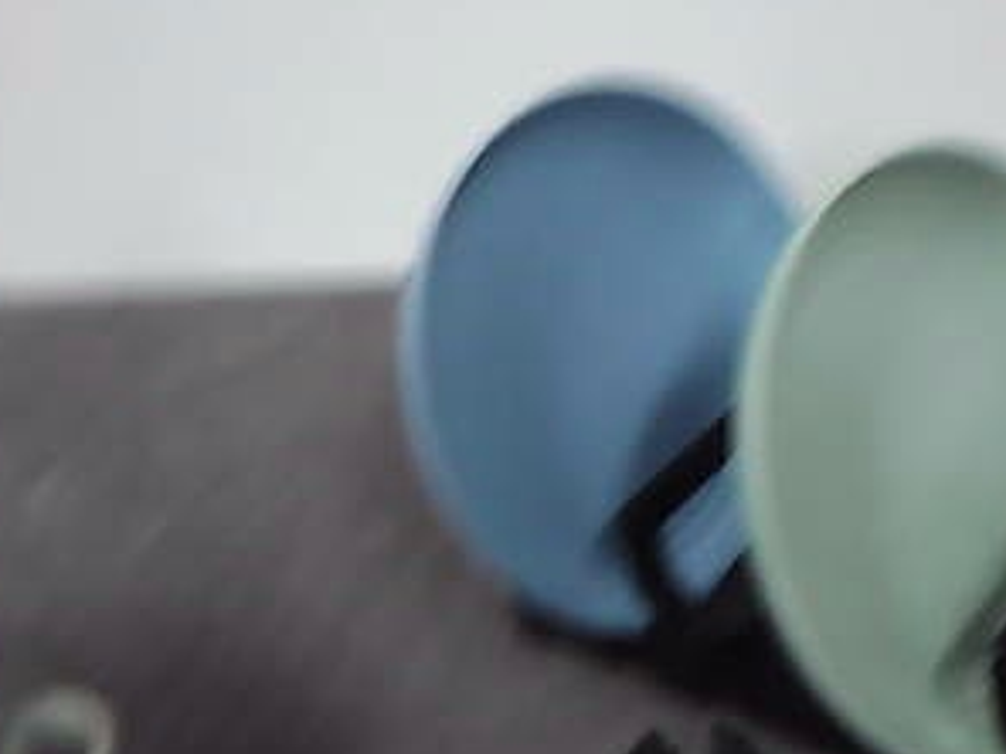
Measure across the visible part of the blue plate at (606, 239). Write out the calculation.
True span ≈ 18.2 cm
Edges: (485, 563), (664, 97)
Span in the image = √((664 - 485)² + (563 - 97)²) = 499 px
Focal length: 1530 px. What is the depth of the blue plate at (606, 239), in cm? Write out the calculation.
Distance = focal length × true span / span in the image = 1530 × 18.2 / 499 = 55.8 cm
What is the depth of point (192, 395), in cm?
80.8
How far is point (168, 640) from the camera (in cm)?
64.2
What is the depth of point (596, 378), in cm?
57.1
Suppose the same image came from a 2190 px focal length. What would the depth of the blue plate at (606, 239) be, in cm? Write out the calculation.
Distance = focal length × true span / span in the image = 2190 × 18.2 / 499 = 79.9 cm
